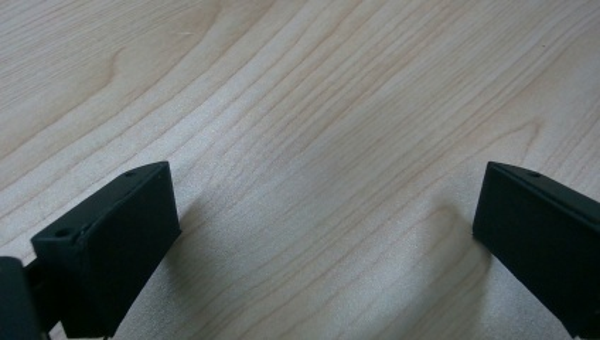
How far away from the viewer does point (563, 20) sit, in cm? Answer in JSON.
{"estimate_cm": 13.3}

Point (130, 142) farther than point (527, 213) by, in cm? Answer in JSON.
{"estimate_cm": 4.3}

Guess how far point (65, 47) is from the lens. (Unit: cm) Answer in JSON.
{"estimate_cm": 12.7}

